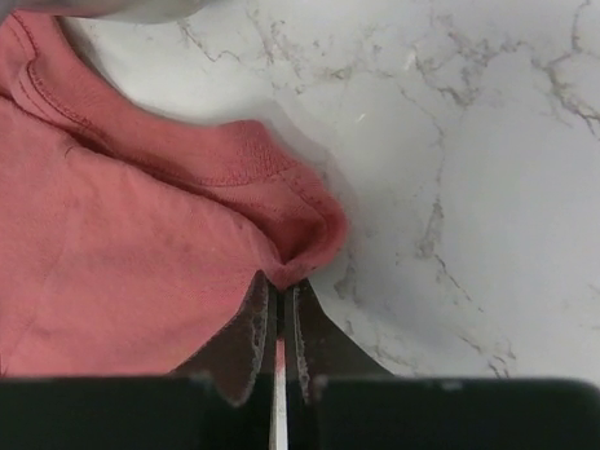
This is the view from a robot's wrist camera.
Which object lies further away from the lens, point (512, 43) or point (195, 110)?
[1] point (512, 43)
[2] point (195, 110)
2
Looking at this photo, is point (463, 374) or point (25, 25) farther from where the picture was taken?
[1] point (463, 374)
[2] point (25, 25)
2
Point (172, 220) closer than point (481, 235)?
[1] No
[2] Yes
1
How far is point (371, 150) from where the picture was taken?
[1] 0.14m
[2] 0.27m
1
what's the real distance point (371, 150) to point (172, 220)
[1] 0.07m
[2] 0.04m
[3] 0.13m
1
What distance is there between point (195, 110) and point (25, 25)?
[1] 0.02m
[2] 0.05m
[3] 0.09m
3
